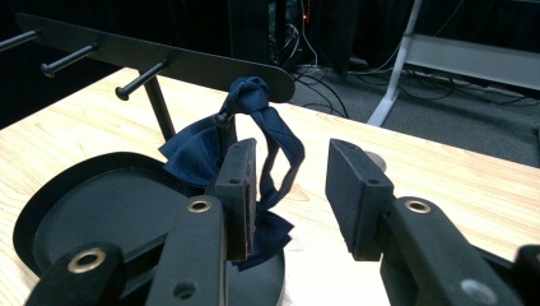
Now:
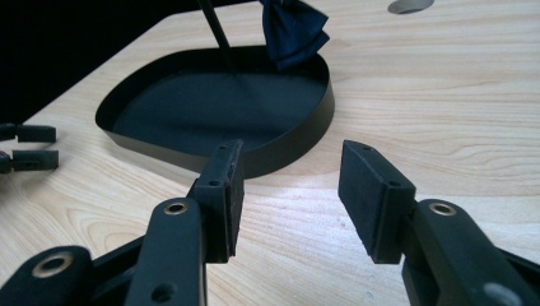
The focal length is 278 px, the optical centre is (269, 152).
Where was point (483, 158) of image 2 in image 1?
out of view
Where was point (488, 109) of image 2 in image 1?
out of view
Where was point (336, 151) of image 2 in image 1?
out of view
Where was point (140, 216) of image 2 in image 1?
out of view
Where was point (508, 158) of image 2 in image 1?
out of view
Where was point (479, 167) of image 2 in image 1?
out of view
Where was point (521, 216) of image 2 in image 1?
out of view
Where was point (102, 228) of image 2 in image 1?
out of view
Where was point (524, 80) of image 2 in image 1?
out of view
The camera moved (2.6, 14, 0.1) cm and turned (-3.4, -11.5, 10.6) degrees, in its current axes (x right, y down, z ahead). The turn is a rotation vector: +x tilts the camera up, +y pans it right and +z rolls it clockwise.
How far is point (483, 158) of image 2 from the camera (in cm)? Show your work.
Same point in image 1: out of view, so can't triangulate
Estimated depth ≈ 16.9 cm
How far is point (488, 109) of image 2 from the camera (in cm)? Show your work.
Same point in image 1: out of view, so can't triangulate
Estimated depth ≈ 19.2 cm
